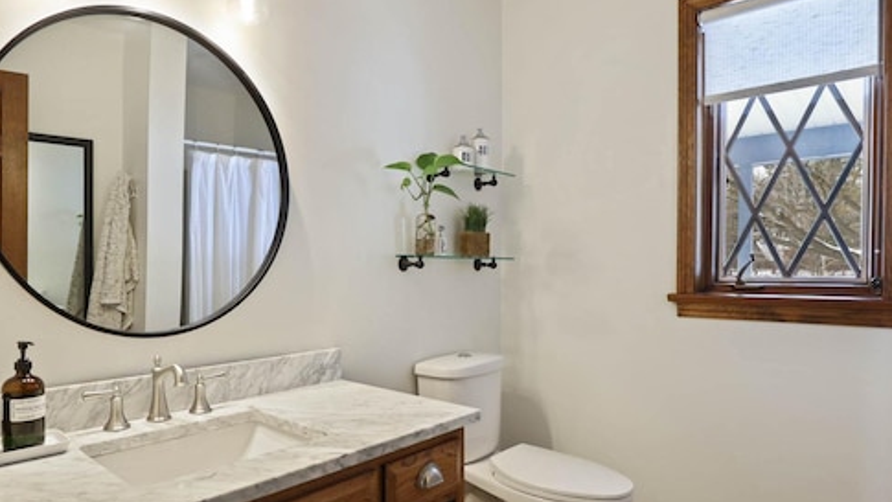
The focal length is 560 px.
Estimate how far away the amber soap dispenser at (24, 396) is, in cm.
113.0
